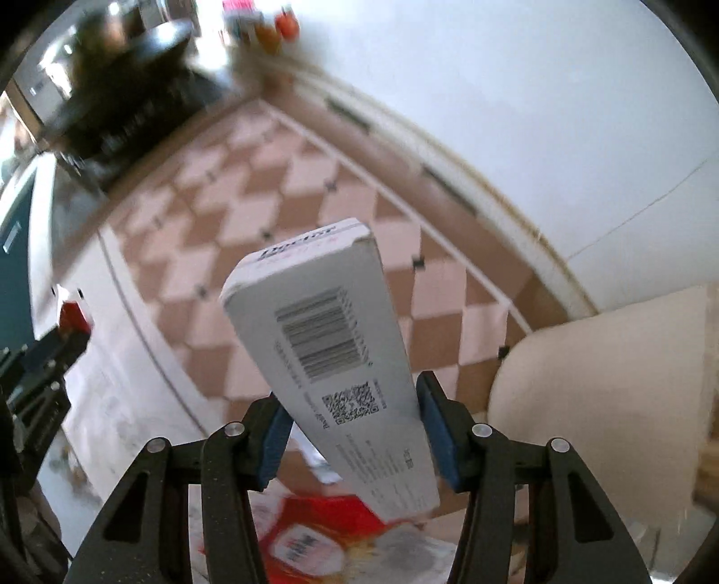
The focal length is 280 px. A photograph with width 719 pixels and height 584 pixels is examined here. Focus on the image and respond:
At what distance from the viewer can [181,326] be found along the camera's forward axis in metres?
0.250

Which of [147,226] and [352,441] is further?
[147,226]

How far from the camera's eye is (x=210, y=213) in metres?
0.285

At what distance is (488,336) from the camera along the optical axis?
0.277 metres

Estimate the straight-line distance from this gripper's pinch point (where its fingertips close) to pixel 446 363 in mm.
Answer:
165

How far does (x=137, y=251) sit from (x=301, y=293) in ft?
1.088

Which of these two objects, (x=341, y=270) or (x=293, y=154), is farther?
(x=293, y=154)

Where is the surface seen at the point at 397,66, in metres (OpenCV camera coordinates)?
(0.050, -0.297, 0.250)

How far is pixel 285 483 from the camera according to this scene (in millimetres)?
222

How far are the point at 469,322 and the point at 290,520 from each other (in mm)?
279

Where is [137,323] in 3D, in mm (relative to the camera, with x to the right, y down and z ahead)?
(-252, 23, 245)

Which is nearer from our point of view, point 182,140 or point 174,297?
point 174,297

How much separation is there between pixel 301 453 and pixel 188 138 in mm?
459

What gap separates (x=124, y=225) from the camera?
0.272 metres

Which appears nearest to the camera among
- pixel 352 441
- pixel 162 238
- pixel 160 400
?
pixel 352 441

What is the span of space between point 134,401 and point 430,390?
0.313 metres

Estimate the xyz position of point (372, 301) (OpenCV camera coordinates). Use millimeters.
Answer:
(4, -1, 78)

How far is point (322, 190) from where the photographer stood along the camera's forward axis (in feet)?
0.982

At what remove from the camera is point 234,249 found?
10.89 inches

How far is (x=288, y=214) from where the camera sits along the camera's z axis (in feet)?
0.953

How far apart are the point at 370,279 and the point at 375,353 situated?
0.025 m

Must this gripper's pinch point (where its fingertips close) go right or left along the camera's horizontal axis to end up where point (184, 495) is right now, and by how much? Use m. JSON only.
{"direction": "left", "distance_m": 0.053}

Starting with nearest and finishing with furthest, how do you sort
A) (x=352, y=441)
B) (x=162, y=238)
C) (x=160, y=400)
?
(x=352, y=441) → (x=160, y=400) → (x=162, y=238)

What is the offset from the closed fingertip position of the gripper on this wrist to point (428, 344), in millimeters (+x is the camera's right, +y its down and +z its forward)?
(69, 4, 139)

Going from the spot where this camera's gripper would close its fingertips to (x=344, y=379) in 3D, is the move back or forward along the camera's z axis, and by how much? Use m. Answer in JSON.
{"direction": "back", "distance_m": 0.040}

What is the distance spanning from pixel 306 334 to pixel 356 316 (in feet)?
0.051

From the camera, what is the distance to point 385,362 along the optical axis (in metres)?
0.088
